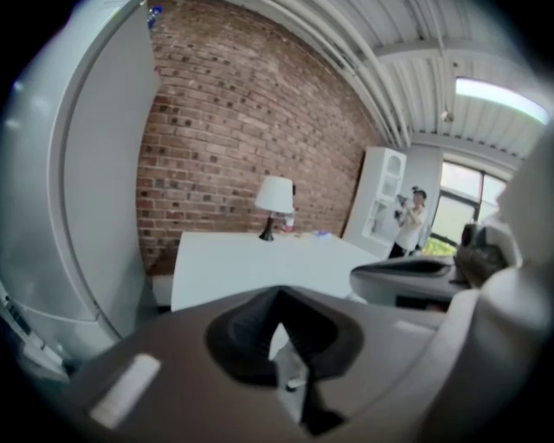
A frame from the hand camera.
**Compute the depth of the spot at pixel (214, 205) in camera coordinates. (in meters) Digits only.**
0.759

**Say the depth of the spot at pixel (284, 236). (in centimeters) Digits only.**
88.4

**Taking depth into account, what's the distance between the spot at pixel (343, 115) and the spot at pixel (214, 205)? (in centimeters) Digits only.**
153.8

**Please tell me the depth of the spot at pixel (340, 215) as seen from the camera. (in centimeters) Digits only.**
159.0

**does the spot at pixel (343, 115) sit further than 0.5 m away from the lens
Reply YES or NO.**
YES

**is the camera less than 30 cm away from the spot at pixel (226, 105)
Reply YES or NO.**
NO

